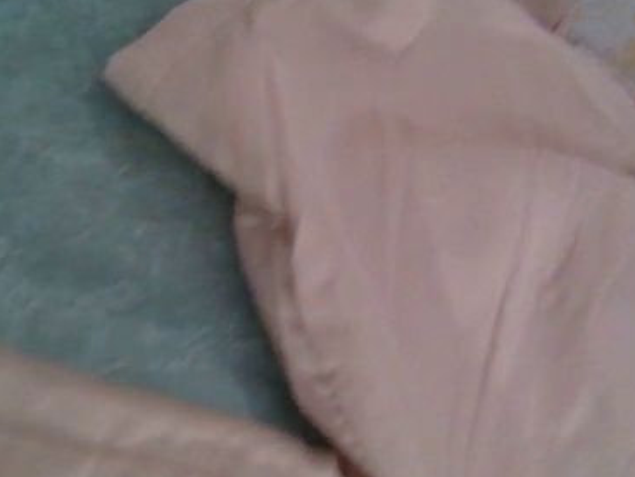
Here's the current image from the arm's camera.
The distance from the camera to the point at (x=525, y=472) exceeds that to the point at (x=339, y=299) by 65 millimeters.
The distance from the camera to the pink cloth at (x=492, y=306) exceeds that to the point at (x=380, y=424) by 67 millimeters.
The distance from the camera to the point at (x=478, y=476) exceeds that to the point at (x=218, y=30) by 52 millimeters.
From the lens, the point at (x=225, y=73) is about 226 millimeters away.
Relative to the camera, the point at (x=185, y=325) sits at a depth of 230 millimeters.
